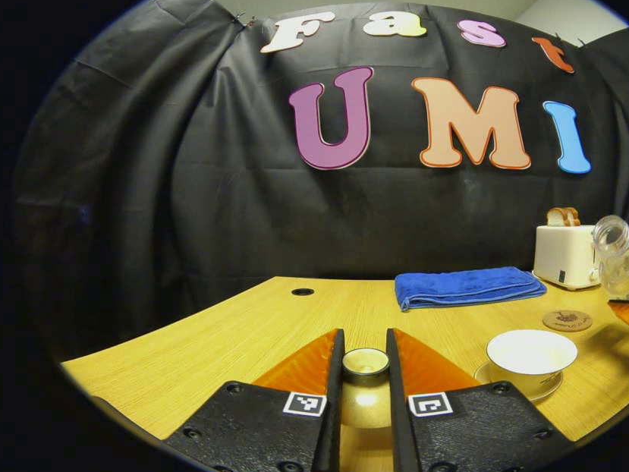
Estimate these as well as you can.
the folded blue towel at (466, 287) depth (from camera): 0.439 meters
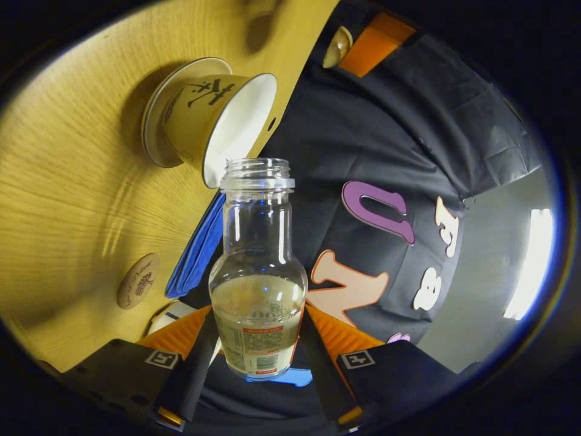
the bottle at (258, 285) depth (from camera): 0.091 meters
